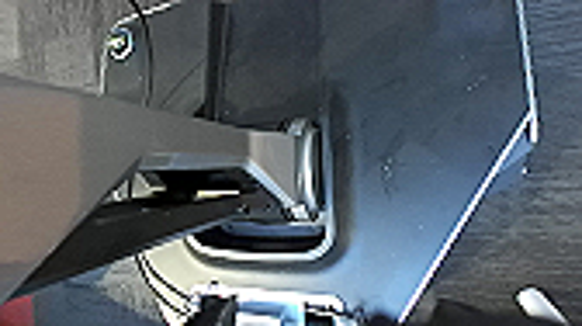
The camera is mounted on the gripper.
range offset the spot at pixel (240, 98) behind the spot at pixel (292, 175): 164 millimetres
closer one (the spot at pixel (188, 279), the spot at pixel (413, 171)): the spot at pixel (413, 171)
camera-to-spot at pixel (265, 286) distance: 405 millimetres
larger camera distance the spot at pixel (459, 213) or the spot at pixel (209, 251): the spot at pixel (209, 251)
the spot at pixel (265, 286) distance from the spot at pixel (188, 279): 122 millimetres
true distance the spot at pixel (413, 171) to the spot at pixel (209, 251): 282 millimetres
